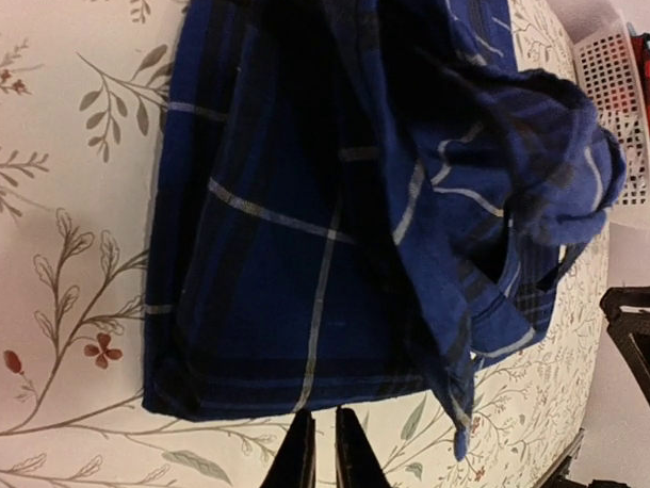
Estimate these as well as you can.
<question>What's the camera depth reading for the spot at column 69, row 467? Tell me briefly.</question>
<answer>Close to 9.2 cm.</answer>
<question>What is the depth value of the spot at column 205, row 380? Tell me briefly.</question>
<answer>That's 10.2 cm.</answer>
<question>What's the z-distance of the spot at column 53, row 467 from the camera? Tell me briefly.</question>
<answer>Maybe 8.8 cm.</answer>
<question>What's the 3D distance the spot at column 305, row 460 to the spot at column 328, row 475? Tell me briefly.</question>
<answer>That's roughly 12.1 cm.</answer>
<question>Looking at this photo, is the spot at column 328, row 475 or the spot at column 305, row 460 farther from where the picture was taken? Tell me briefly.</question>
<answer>The spot at column 328, row 475 sits farther back.</answer>
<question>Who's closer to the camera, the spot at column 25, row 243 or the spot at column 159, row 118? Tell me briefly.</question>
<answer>The spot at column 25, row 243 is closer.</answer>
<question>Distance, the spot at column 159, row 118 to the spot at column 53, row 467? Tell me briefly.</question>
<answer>Close to 13.2 cm.</answer>
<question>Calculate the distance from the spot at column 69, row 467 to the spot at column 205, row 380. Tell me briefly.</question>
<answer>I get 6.9 cm.</answer>
